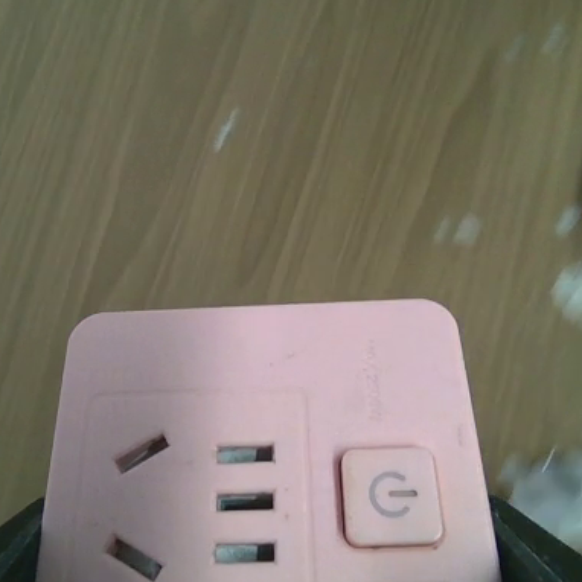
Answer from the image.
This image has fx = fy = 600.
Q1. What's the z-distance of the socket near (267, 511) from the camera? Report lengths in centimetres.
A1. It's about 7.7 centimetres away.

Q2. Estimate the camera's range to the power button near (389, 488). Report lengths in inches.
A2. Around 3.0 inches.

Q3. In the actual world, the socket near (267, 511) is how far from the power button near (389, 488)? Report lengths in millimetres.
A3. I get 16 millimetres.

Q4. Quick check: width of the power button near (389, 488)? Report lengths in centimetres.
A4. That'd be about 1.2 centimetres.

